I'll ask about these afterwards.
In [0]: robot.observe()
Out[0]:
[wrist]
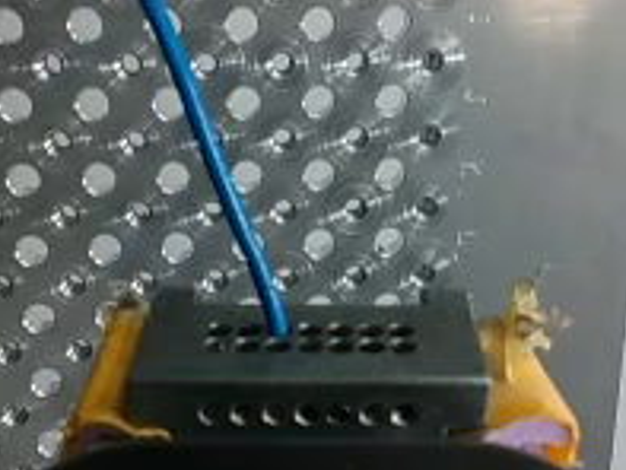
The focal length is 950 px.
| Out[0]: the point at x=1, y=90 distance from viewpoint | 11.0 inches |
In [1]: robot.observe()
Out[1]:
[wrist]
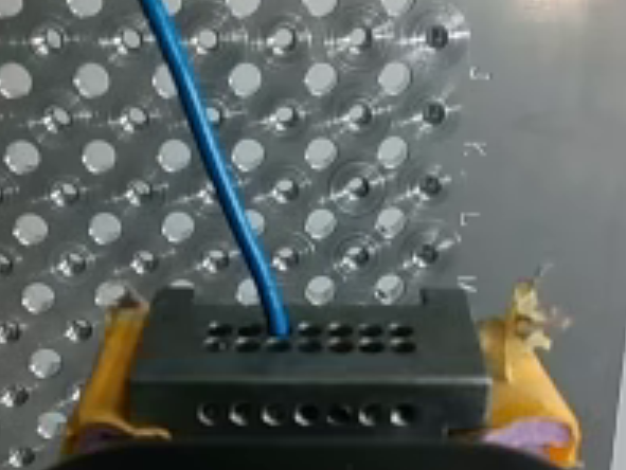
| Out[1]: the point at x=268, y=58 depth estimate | 11.2 inches |
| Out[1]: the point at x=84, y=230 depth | 11.6 inches |
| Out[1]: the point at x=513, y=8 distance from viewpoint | 11.2 inches |
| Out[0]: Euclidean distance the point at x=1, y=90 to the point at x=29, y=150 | 0.7 inches |
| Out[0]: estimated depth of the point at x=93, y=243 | 11.7 inches |
